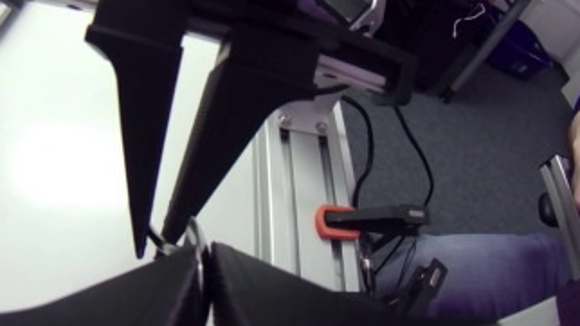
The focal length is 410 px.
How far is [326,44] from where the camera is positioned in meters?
0.14

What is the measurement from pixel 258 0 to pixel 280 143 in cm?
25.7

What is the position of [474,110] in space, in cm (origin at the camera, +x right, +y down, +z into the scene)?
(97.8, -25.9, 197.7)

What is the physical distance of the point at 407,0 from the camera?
5.581 feet

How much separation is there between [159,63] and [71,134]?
27.6 cm

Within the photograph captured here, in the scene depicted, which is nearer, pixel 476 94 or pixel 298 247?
pixel 298 247

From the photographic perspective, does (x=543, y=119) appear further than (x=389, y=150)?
Yes

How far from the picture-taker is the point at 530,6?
8.191ft

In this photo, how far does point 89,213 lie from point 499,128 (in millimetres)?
2155

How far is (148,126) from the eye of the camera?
122mm

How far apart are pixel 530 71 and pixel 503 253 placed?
7.440ft

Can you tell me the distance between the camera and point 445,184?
1.58 m

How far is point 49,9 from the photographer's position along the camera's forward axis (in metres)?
0.41

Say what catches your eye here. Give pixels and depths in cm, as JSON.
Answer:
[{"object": "white tabletop", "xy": [11, 164], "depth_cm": 29.9}]

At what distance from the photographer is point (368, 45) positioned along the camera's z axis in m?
0.15

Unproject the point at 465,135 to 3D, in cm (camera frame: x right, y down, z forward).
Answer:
(84.4, -12.0, 182.1)

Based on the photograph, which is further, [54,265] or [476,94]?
[476,94]

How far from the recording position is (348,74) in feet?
0.52
